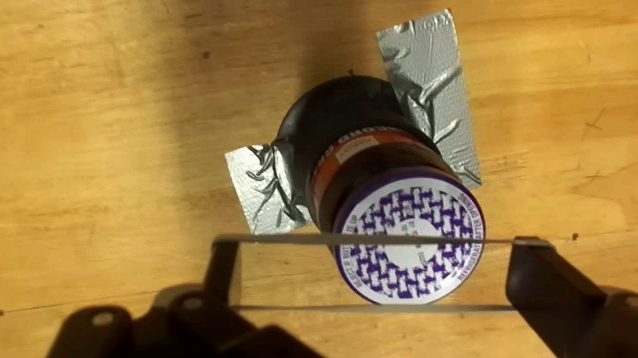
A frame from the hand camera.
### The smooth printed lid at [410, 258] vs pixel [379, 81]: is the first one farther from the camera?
No

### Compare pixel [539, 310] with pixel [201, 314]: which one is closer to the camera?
Pixel [201, 314]

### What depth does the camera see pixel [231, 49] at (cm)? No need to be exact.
Approx. 31 centimeters

